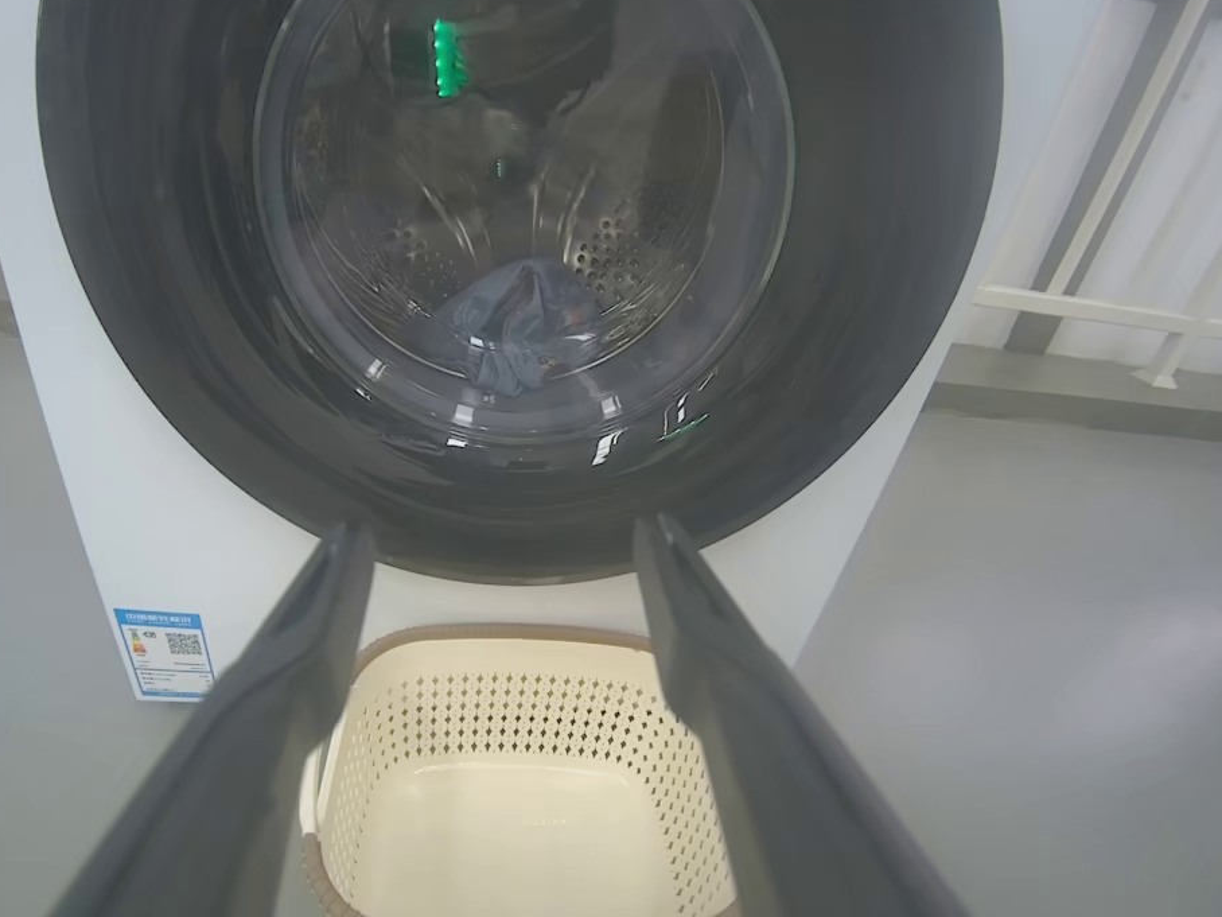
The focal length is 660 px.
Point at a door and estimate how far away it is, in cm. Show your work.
Position in the image: (871, 286)
Edges: (76, 265), (966, 265)
Size in pixels = 966 − 76 = 890 px
Real size ≈ 47.7 cm
Depth = focal length × real size ÷ size in pixels = 660 × 47.7 ÷ 890 = 35.4 cm
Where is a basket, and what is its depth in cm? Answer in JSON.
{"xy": [524, 734], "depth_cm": 58.0}
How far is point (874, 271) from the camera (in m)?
0.358
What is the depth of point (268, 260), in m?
0.389
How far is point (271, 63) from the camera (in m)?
0.331
